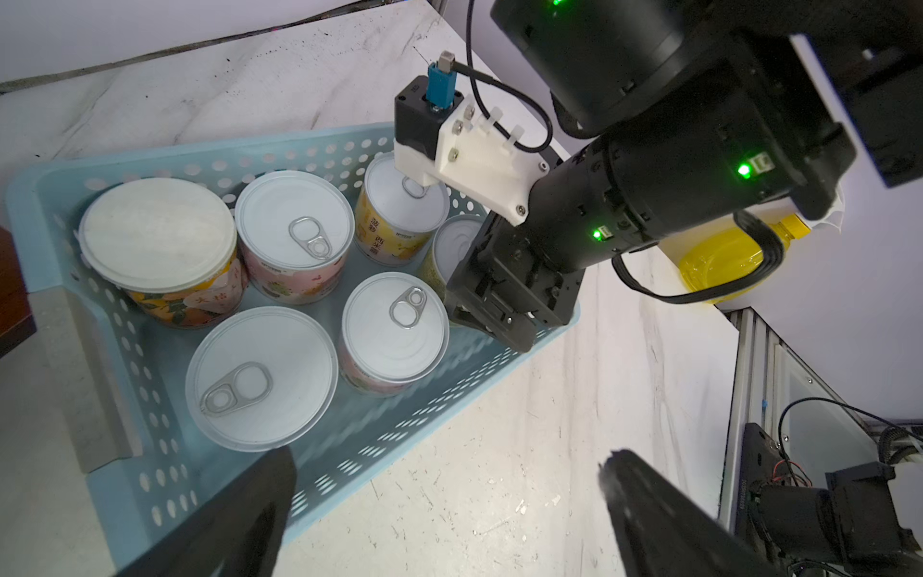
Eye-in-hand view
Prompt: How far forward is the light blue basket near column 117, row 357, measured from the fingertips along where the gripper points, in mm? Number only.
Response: 70

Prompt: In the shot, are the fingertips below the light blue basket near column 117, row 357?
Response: yes

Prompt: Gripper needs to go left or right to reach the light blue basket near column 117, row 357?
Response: left

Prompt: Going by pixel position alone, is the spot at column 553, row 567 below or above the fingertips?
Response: below

